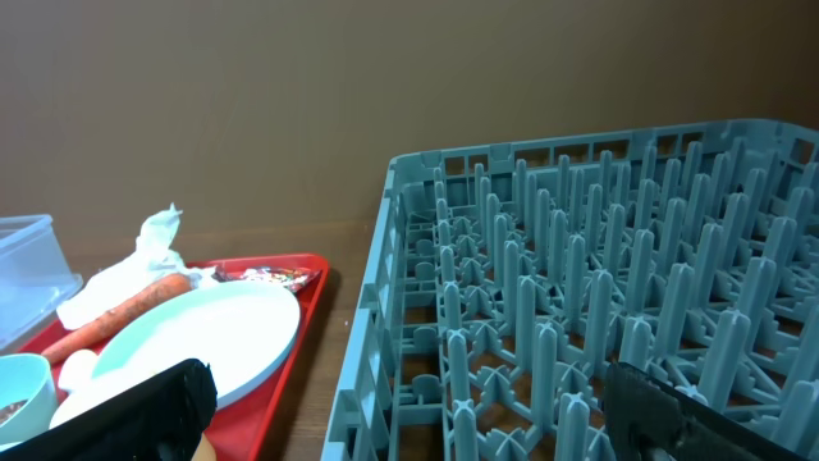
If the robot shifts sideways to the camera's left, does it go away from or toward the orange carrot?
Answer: toward
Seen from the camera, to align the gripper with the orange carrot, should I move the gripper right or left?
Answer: left
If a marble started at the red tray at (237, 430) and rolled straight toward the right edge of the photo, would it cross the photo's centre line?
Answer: yes
